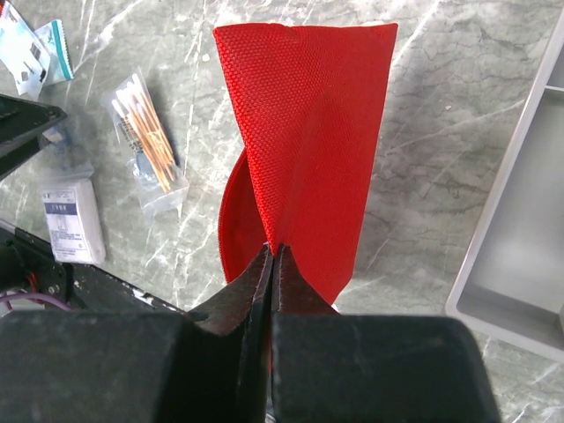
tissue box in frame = nope
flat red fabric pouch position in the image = (304,132)
